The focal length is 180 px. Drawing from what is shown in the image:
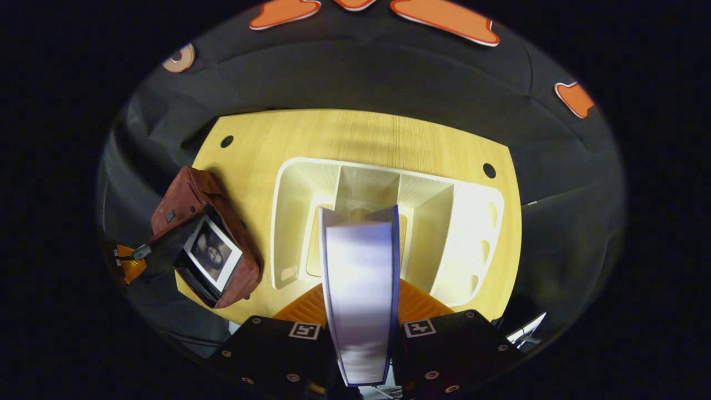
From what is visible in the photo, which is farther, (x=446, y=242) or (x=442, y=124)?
(x=442, y=124)

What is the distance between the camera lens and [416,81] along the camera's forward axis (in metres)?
0.258

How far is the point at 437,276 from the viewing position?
0.714ft

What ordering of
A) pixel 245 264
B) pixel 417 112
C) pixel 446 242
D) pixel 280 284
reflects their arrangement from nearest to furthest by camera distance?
pixel 446 242
pixel 280 284
pixel 245 264
pixel 417 112

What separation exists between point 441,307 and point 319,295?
82mm

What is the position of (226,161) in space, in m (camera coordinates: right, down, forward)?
(-0.415, -0.154, 0.442)

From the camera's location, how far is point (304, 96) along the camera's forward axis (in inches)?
14.70

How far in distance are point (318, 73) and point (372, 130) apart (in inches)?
9.22

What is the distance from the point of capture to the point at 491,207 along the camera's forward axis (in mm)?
220

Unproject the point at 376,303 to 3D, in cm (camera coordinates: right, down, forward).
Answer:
(1.0, 5.9, 8.0)

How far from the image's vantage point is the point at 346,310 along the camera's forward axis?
8.0 centimetres

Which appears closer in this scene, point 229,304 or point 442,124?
point 229,304

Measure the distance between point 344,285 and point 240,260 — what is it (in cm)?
36.9

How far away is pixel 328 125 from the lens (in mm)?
455

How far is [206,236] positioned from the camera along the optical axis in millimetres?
336

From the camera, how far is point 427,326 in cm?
6.1

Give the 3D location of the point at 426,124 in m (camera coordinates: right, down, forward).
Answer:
(0.207, -0.270, 0.453)

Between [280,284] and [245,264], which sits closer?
[280,284]

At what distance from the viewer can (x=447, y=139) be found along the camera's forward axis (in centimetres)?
44.1

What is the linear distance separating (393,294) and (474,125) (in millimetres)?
525

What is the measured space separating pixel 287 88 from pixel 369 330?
1.673 feet

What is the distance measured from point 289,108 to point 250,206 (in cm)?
35.7

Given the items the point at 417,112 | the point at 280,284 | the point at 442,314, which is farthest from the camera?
the point at 417,112
